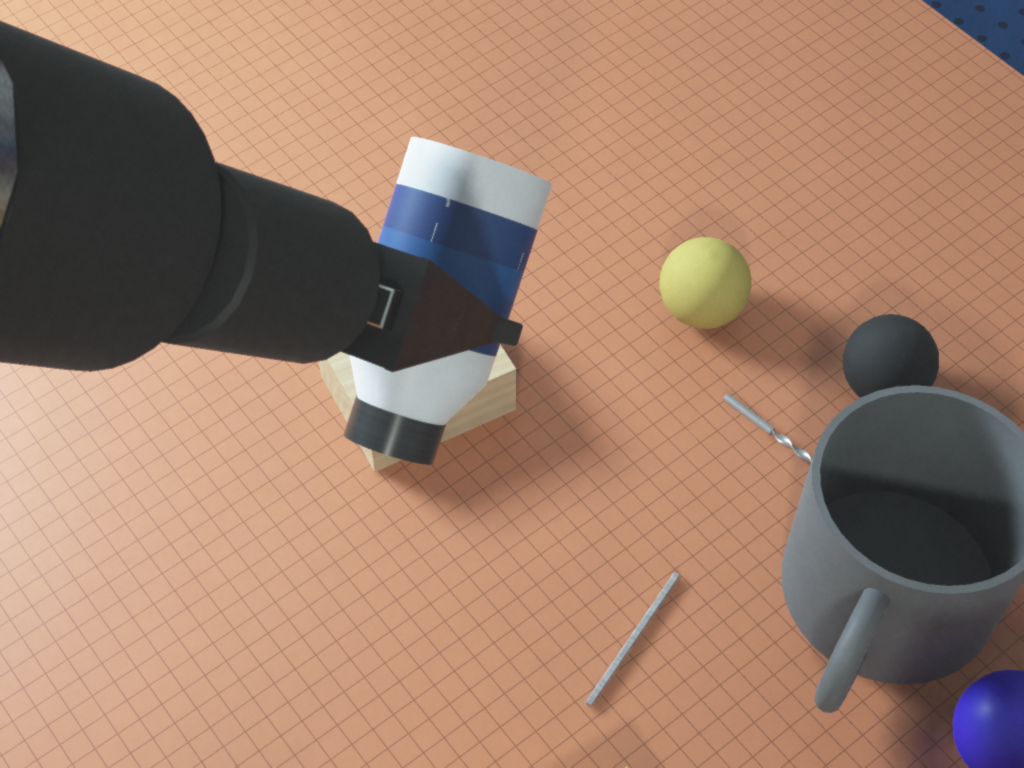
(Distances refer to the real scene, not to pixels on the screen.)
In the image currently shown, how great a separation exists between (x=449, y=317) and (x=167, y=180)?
117 millimetres

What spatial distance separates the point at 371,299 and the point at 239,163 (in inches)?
15.51

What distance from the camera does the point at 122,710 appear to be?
23.32 inches

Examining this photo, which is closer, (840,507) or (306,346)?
(306,346)

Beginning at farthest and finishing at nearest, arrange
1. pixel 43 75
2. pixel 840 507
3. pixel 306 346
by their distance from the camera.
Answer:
pixel 840 507 → pixel 306 346 → pixel 43 75

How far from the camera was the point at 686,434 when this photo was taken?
2.170 feet

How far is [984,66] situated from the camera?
2.570 ft

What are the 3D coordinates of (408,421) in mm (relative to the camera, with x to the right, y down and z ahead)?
(-32, 12, 481)

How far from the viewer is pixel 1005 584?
0.54 metres

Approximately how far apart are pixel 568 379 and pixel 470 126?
155 millimetres

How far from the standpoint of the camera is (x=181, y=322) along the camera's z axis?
0.33m

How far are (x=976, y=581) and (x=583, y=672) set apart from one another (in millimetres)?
160

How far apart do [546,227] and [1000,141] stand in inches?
8.90

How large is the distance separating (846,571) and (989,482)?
0.09 m

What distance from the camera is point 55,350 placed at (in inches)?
12.23

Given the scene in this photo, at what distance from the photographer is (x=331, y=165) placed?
747 mm

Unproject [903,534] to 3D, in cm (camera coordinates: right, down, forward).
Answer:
(15.8, 6.1, 63.0)

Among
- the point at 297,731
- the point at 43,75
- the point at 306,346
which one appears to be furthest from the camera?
the point at 297,731

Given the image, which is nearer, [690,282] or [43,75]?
[43,75]

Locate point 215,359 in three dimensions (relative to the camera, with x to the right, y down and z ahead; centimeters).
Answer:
(-12.9, -1.1, 68.3)

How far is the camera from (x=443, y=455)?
656 millimetres

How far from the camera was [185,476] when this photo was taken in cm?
65.0

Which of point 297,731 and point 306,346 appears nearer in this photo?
point 306,346
